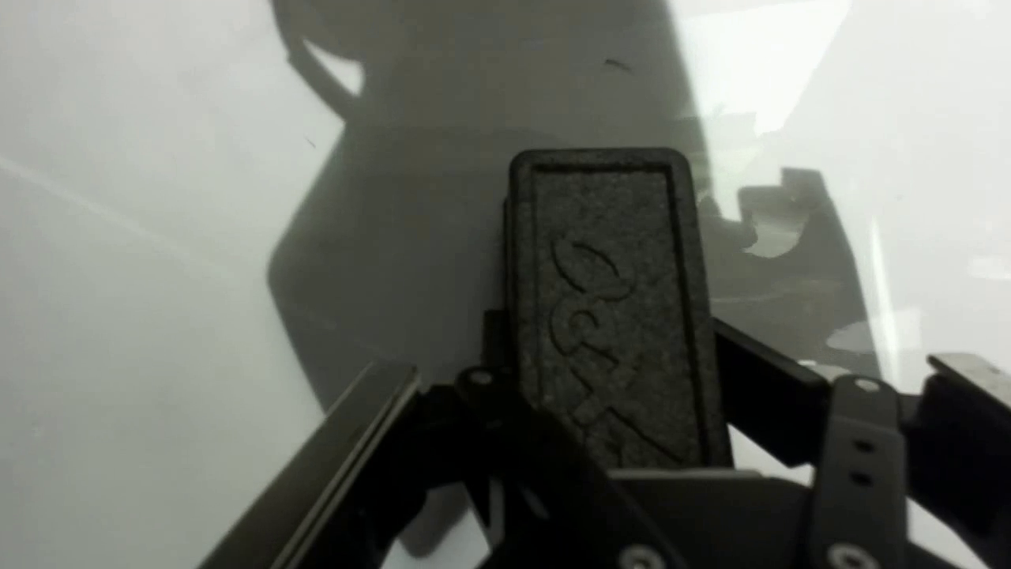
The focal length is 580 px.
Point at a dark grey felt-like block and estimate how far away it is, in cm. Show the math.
Position in the image: (605, 281)
Edge pixels: (513, 324), (707, 296)
Size in pixels = sqrt((707 - 513)^2 + (324 - 296)^2) = 196 px
Real size ≈ 4.8 cm
Distance from the camera = focal length * real size / size in pixels = 580 * 4.8 / 196 = 14.2 cm
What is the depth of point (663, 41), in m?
0.205
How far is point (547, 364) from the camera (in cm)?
13.4
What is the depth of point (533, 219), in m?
0.150
